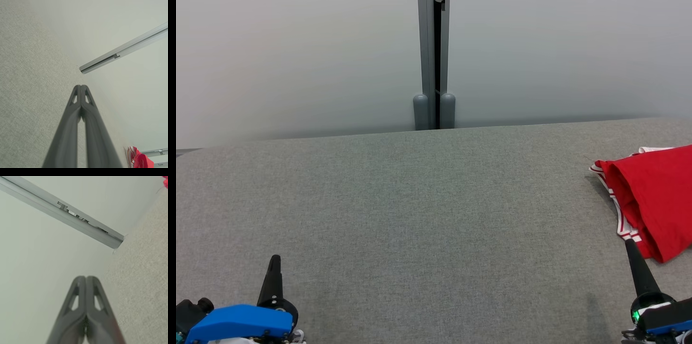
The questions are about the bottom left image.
From where the picture was taken, pixel (10, 226) is about 75.8cm away.
Of pixel (136, 180) and pixel (65, 245), the one farther from the camera is pixel (65, 245).
The distance between the lens and pixel (114, 188) is 67.3cm.
Along the camera's viewing axis, pixel (93, 203) is 70.5cm out.
